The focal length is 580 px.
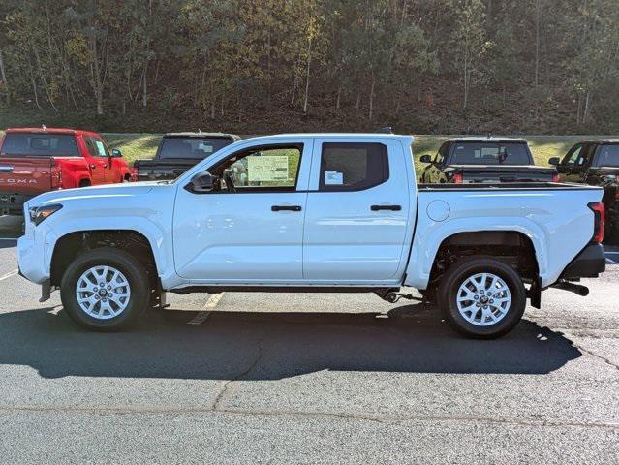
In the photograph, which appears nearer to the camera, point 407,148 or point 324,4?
point 407,148

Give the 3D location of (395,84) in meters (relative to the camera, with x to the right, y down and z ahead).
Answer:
(4.81, -8.24, 32.59)

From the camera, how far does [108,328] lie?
577cm

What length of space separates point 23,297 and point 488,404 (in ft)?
18.7

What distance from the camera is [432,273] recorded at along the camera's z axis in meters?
5.96

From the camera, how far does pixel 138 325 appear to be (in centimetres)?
608

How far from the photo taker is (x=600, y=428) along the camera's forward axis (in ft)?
12.6

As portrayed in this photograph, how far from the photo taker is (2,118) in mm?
31078

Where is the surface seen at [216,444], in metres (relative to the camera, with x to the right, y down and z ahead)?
(-0.57, 1.29, 3.57)

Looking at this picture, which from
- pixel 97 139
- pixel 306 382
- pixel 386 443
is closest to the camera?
pixel 386 443

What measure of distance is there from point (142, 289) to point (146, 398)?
5.52ft

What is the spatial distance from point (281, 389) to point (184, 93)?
31924 millimetres

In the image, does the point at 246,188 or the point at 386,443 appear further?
the point at 246,188

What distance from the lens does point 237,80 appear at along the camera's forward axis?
30766 mm

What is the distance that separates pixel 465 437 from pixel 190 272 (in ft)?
10.1

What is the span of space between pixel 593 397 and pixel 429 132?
1088 inches

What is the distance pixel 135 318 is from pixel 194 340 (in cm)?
66

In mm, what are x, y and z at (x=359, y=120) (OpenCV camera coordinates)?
(2729, -6062, 31672)

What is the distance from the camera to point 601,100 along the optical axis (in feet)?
109

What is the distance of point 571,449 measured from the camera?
3.54 meters

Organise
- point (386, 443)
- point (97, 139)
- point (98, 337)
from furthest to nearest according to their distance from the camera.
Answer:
point (97, 139)
point (98, 337)
point (386, 443)

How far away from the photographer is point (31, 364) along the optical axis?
4.94 metres

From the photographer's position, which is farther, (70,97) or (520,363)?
(70,97)
